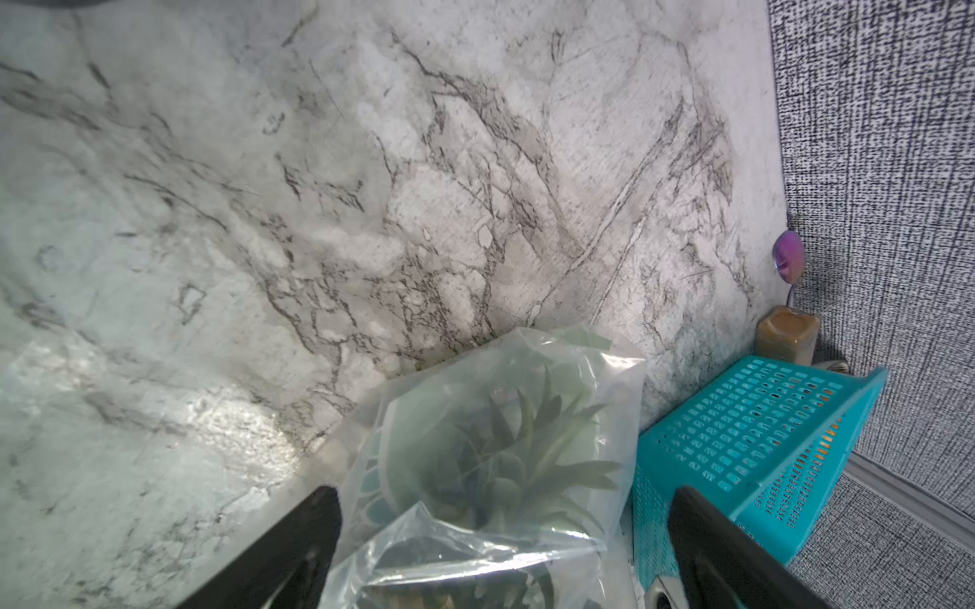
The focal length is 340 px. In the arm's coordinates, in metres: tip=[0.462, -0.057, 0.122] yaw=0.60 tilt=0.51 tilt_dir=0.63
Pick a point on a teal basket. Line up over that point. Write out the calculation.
Teal basket: pixel (756, 442)
Spot straight below the gripper: (396, 325)
Gap right in the image ≈ 0.267 m
Gap up in the image ≈ -0.137 m
Image right, in the arm's axes = (cos(yaw), sin(yaw)) = (cos(0.60), sin(0.60)) = (0.825, 0.565)
Image up, in the arm's axes = (-sin(yaw), cos(yaw)) = (-0.565, 0.825)
Move = gap right × image right + gap up × image up = 0.267 × (0.825, 0.565) + (-0.137) × (-0.565, 0.825) = (0.298, 0.038) m
New position = tip + move = (0.462, -0.057) + (0.298, 0.038) = (0.760, -0.019) m
Length of the move = √(0.298² + 0.038²) = 0.300 m
Lined up before moving (within 0.02 m)? 0.300 ≥ 0.02, so no
